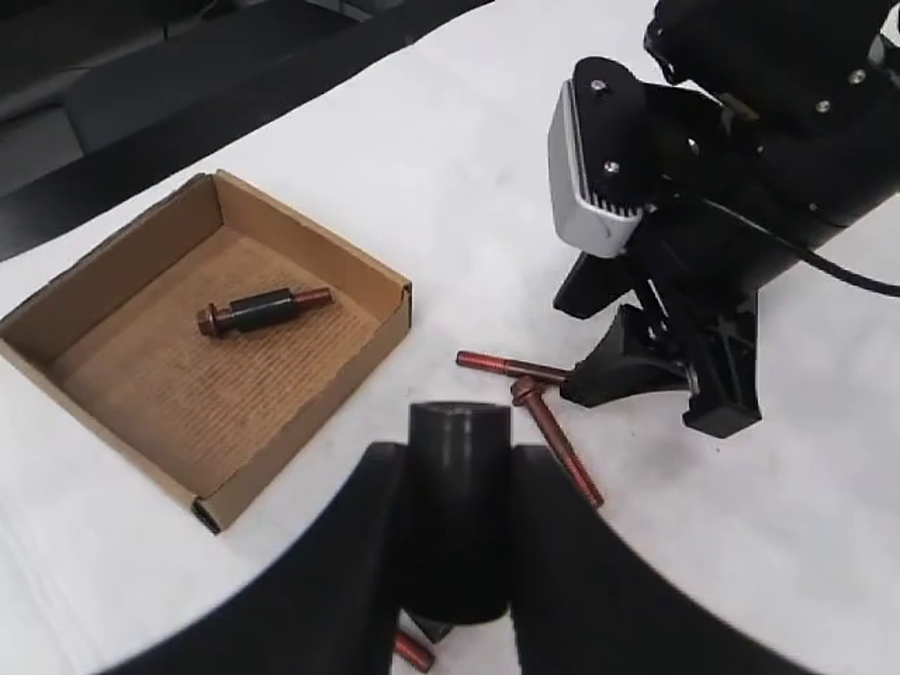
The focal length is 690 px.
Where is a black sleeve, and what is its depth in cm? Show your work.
Position in the image: (456, 533)
Edges: (453, 625), (463, 403)
Span in the image = sqrt((463 - 453)^2 + (625 - 403)^2) = 222 px
Physical span ≈ 3.2 cm
Depth = focal length * physical span / span in the image = 690 * 3.2 / 222 = 9.9 cm
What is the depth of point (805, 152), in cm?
22.6
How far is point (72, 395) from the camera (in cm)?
37.1
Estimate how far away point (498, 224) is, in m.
0.448
